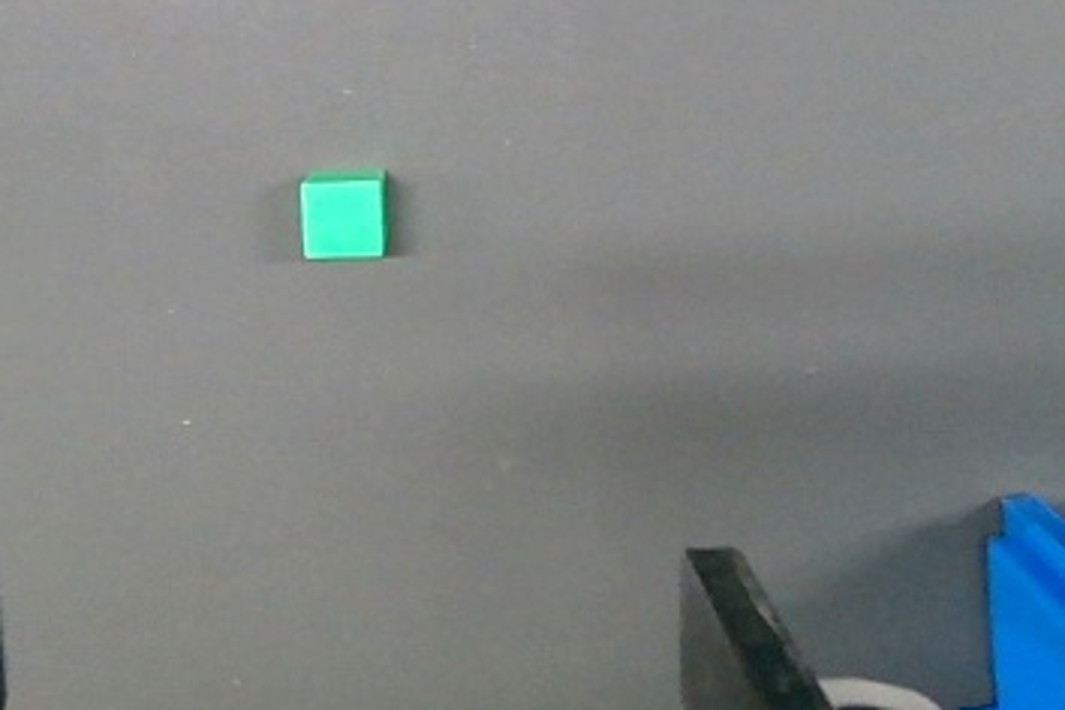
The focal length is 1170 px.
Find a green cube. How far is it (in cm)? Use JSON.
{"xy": [344, 206], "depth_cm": 55.0}
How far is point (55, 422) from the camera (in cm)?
58.8
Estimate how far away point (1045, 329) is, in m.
0.564
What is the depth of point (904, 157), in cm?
55.3
